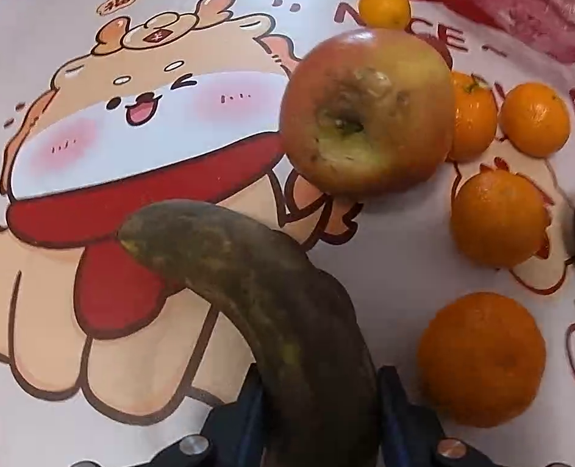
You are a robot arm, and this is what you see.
Operator: Check whether the distance from the camera to pixel 269,372 exceeds 40 mm. Reply YES or NO.
Robot: YES.
Operator: Report the depth value at pixel 146,236. A rough figure will do.
Robot: 121 mm.
Operator: distance from camera to the red-green apple at 368,111? A rough figure will do.
Robot: 108 mm.
Operator: Tell me how far it is between pixel 46,130 and the red-green apple at 368,111. A rough figure will do.
Robot: 181 mm.
